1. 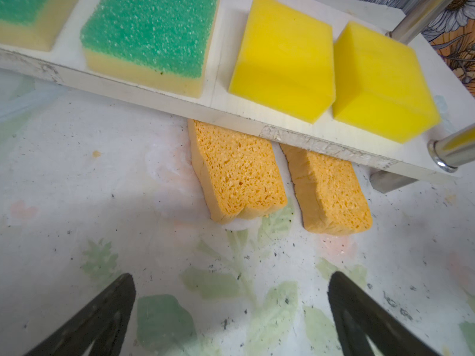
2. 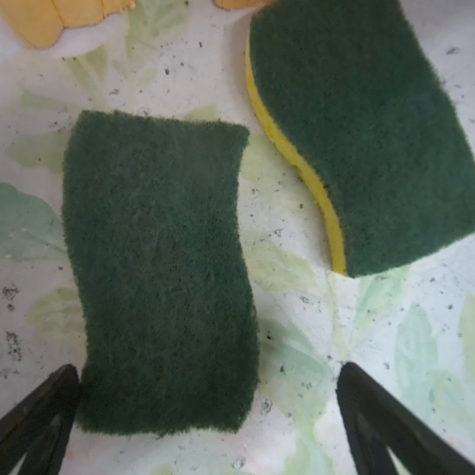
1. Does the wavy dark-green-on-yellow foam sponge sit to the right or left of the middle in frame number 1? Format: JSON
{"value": "left"}
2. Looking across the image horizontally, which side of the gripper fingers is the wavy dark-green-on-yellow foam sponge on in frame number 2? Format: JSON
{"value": "left"}
